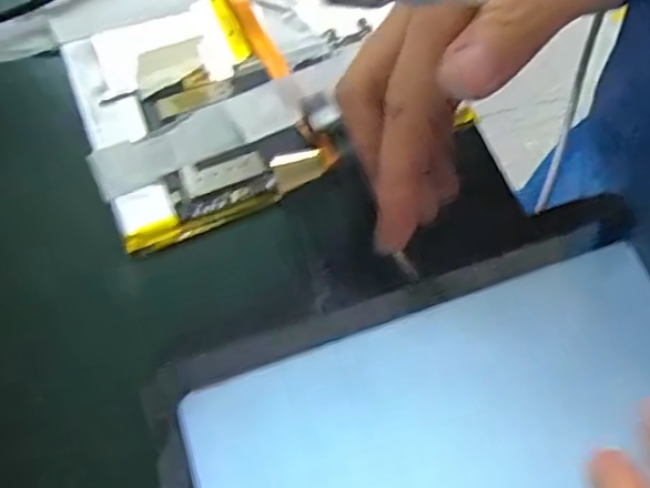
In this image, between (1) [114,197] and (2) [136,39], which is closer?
(1) [114,197]

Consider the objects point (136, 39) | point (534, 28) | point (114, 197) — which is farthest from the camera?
point (136, 39)

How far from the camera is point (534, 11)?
0.159 meters

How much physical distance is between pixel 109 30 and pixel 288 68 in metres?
0.070

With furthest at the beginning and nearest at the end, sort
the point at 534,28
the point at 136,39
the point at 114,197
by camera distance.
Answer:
1. the point at 136,39
2. the point at 114,197
3. the point at 534,28

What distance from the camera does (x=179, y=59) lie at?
0.252 m

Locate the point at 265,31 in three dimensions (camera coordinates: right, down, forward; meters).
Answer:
(-0.023, -0.082, 0.255)

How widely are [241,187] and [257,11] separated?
0.254 ft

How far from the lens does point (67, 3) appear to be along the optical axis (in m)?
0.260

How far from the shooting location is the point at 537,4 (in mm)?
159

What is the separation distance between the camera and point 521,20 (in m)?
0.160

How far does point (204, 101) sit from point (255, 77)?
21 millimetres

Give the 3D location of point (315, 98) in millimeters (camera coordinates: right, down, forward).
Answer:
(-3, -53, 239)

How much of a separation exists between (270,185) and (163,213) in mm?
36

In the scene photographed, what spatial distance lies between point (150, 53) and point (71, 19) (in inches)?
1.35

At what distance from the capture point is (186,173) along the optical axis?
231 millimetres

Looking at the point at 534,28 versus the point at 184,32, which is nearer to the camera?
the point at 534,28

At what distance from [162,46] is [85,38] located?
1.11 inches

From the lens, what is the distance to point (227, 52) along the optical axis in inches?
9.97

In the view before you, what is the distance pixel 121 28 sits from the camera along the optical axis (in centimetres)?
25.6

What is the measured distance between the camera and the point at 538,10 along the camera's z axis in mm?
160

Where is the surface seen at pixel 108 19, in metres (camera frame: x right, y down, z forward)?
(-0.083, -0.087, 0.258)

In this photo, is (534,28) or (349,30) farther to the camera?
(349,30)
